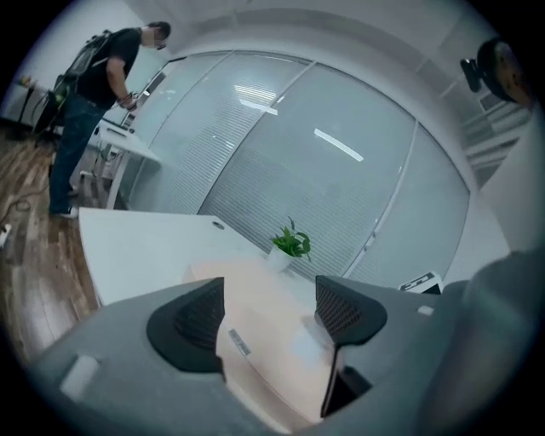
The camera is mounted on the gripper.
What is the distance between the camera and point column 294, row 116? 776 mm
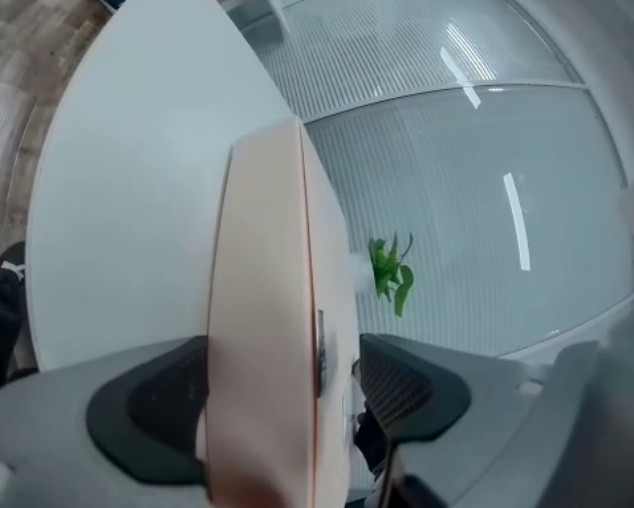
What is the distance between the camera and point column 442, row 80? 622 mm
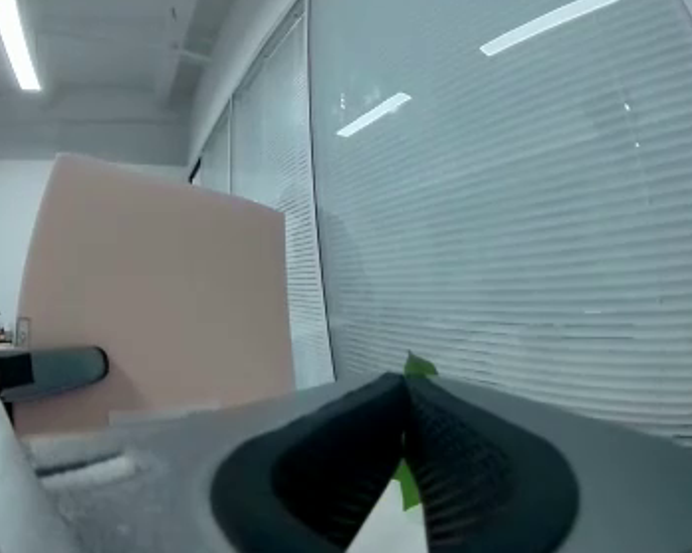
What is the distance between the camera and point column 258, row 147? 1487 mm
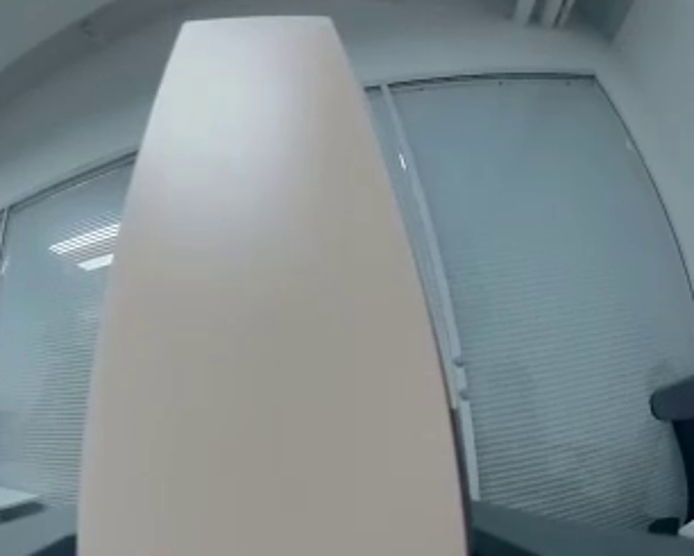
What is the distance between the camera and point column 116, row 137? 1535 mm
